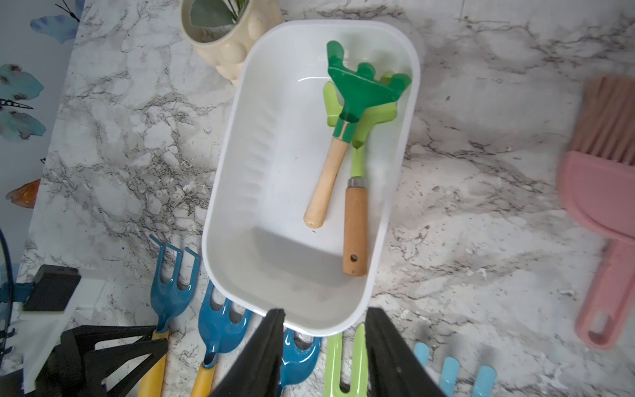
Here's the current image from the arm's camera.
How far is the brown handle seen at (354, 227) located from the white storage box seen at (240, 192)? I'd say 12.9 cm.
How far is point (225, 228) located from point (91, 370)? I'd say 17.1 cm.
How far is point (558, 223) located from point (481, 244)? I'd say 6.1 cm.
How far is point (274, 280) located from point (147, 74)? I'd say 36.0 cm.
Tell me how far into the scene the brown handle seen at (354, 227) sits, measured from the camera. About 21.0 cm from the camera.
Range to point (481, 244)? I'd say 20.4 cm.
